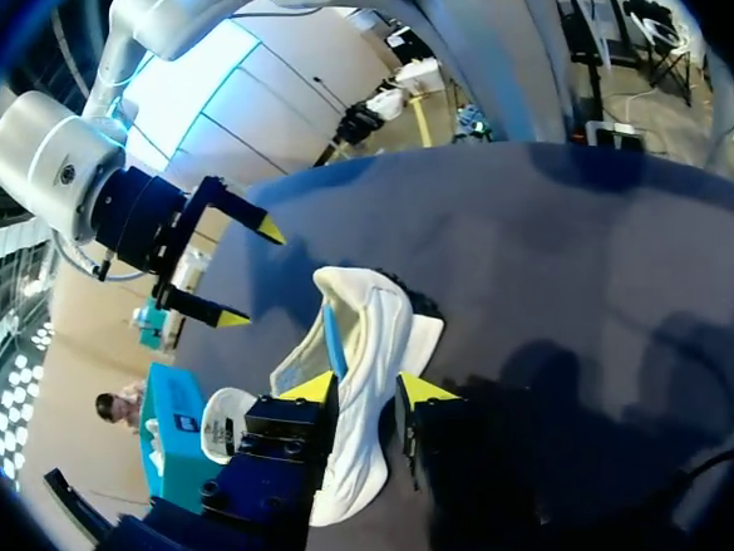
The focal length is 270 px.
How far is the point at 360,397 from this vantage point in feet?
0.626

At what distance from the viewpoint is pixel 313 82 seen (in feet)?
6.199

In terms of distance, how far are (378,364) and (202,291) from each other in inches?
33.50

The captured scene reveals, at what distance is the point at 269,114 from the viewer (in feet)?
5.894

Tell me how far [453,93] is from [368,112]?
0.755 metres

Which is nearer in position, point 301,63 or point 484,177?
point 484,177

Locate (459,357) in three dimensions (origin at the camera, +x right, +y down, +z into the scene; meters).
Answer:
(0.087, 0.077, 0.231)

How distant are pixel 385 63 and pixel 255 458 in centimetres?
314.5

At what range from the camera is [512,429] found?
6.76 inches

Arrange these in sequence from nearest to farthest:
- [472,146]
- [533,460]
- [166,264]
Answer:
[533,460], [166,264], [472,146]

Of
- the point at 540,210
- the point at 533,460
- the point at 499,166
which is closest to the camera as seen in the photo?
the point at 533,460

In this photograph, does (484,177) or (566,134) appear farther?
(566,134)

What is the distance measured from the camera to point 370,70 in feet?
7.010

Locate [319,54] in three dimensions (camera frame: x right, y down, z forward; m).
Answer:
(-0.442, -2.023, 1.781)

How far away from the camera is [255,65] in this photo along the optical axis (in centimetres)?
153.6

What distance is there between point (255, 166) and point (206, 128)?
0.547 m

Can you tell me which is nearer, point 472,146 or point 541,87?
point 472,146

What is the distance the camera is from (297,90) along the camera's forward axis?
1858mm

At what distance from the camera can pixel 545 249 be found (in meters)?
0.214

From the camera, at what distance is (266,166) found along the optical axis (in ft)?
6.502

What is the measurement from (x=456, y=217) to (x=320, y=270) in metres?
0.179

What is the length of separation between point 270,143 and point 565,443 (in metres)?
2.378

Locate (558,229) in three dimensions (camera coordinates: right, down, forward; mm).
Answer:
(190, -45, 210)
